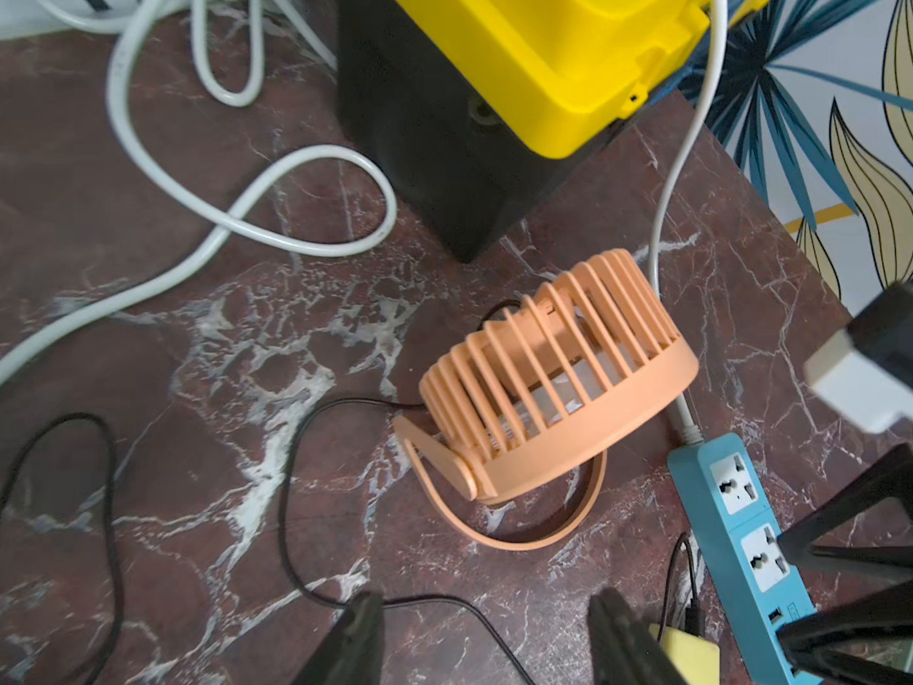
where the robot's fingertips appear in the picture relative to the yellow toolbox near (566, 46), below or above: Below
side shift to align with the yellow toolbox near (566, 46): 3.4 centimeters right
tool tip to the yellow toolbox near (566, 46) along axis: 15.2 centimeters
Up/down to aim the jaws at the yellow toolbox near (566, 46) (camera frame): Up
